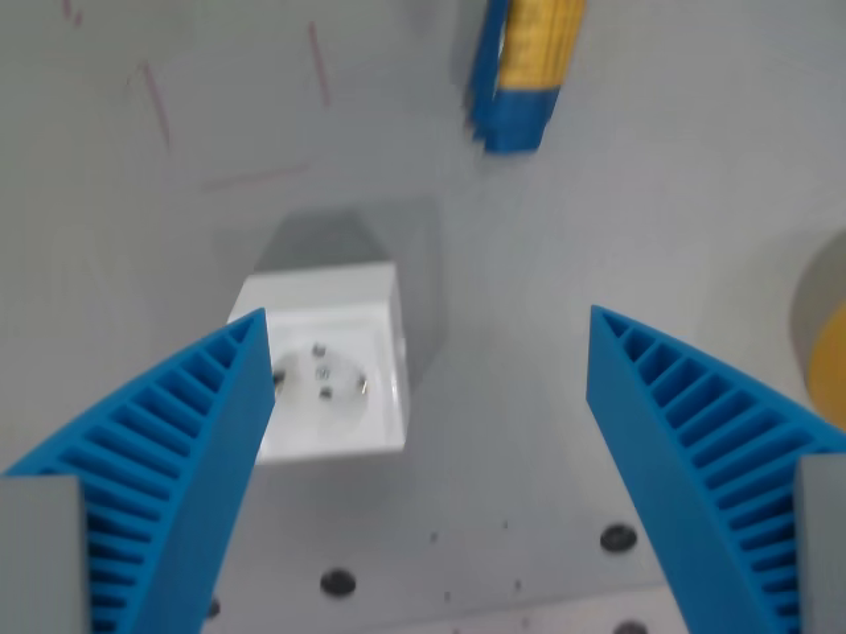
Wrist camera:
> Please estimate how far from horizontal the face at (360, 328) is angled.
approx. 9°
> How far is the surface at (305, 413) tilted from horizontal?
approx. 47°
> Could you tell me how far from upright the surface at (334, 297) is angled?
approx. 2°
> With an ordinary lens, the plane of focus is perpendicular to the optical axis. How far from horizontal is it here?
approx. 22°
